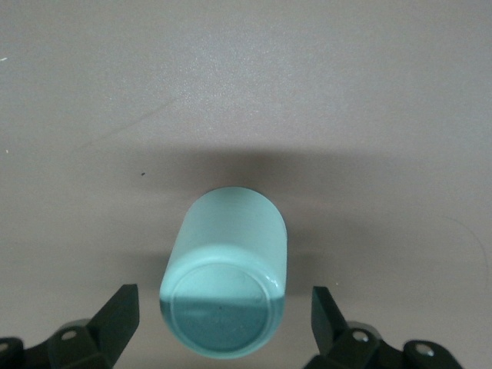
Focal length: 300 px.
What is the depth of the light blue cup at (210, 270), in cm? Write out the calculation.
Actual span ~ 5.4 cm
Edges: (167, 268), (285, 276)
Apparent span = sqrt((285 - 167)**2 + (276 - 268)**2) = 118 px
Distance = focal length * actual span / apparent span = 300 * 5.4 / 118 = 13.7 cm
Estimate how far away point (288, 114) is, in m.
0.189
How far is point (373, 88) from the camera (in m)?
0.184
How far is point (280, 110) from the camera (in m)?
0.188
